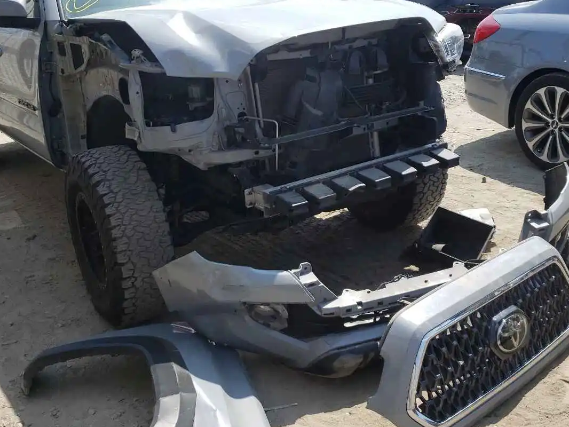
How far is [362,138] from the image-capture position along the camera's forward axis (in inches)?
137

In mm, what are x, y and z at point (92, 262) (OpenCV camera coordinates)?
(-1042, 265, 3687)

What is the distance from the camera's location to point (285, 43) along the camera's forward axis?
296 cm

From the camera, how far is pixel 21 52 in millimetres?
4167

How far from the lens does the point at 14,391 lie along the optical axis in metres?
3.07

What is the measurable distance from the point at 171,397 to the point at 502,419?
126cm

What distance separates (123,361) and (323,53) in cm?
174

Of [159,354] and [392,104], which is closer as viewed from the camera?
[159,354]

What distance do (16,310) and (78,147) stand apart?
3.24ft

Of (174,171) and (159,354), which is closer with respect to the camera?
(159,354)

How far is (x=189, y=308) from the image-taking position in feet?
9.71

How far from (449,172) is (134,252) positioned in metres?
3.09

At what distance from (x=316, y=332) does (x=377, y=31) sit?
5.02 ft

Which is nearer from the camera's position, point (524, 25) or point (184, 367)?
point (184, 367)

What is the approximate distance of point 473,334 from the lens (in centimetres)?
258

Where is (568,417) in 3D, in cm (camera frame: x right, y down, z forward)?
(109, 78, 264)

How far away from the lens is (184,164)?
3.66 m

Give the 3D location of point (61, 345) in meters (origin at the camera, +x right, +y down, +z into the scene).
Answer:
(-1.03, 0.61, 3.15)

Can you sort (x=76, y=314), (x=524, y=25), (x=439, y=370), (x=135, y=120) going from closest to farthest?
(x=439, y=370) < (x=135, y=120) < (x=76, y=314) < (x=524, y=25)

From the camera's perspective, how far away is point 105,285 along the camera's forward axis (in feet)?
11.2

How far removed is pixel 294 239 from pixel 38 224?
2.00 metres

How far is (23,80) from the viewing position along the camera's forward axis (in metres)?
4.22

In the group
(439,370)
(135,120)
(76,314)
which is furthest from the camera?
(76,314)
